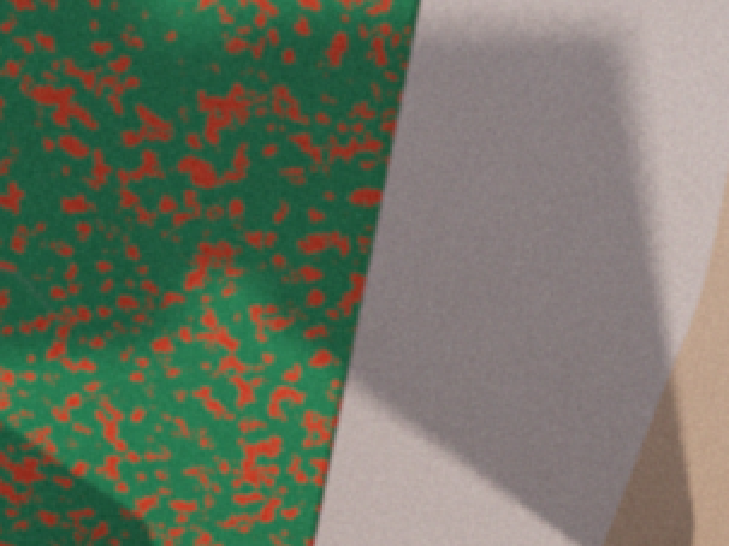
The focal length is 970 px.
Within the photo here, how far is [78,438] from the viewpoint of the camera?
0.117 meters

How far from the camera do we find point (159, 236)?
0.332ft

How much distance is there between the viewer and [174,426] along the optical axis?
115 mm

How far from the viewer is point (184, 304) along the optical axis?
10.6cm

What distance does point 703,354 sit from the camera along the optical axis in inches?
4.09

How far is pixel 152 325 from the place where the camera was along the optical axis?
107 mm

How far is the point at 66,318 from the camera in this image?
107 mm

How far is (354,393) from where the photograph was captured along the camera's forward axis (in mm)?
109

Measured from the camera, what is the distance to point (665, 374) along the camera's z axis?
0.346ft
